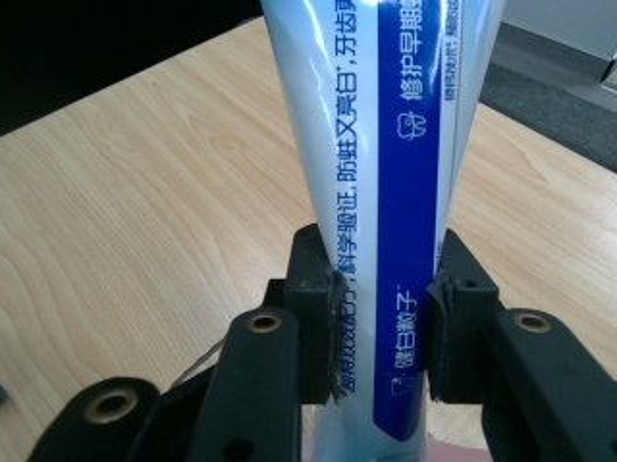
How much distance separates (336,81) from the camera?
7.0 centimetres

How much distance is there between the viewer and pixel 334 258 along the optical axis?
3.13 inches

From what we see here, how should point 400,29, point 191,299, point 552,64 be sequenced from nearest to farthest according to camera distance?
point 400,29, point 191,299, point 552,64

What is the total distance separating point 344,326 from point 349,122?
0.127 feet

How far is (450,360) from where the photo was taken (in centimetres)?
7.4

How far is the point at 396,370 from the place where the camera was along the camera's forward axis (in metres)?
0.081

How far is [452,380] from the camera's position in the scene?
7.5cm

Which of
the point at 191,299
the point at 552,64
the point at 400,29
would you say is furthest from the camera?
the point at 552,64

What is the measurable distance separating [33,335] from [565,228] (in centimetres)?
36.9

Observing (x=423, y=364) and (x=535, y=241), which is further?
(x=535, y=241)

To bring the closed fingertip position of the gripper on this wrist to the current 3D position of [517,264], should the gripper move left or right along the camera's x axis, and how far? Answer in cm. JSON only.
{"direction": "right", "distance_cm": 12.7}

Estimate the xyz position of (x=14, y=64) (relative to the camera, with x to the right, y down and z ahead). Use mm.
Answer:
(-385, -219, 571)

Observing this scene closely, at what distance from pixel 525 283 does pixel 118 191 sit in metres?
0.315

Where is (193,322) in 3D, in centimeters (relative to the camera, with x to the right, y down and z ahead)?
(-7.3, 5.9, 27.4)

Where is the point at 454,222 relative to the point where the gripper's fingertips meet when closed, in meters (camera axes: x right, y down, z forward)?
(0.091, -0.013, 0.191)

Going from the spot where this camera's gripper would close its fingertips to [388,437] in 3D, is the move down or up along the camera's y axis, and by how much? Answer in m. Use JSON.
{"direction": "down", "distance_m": 0.036}

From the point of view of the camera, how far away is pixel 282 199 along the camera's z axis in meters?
0.329

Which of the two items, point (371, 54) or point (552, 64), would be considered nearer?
point (371, 54)

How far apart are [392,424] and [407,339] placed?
0.061 feet

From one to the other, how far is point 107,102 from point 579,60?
1469mm

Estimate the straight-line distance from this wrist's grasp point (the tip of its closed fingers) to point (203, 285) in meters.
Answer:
0.200

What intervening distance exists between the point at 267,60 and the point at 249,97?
0.204 ft

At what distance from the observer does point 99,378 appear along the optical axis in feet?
0.847

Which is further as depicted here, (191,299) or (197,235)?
(197,235)

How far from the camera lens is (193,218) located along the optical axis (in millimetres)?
325

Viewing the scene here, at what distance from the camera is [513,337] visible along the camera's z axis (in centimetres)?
6.3

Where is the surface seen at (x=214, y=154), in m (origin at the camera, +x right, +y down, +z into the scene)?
(-0.079, -0.065, 0.364)
